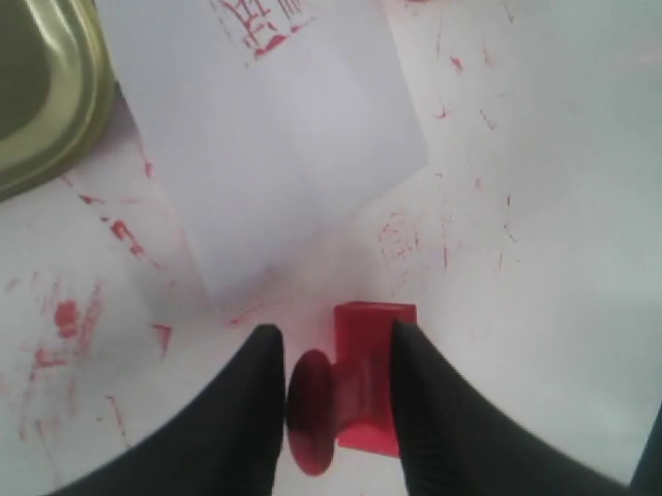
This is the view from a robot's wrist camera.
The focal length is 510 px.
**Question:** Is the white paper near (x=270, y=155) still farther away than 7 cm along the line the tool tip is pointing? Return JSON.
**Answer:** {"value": false}

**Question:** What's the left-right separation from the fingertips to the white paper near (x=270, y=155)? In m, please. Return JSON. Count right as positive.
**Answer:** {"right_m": -0.019}

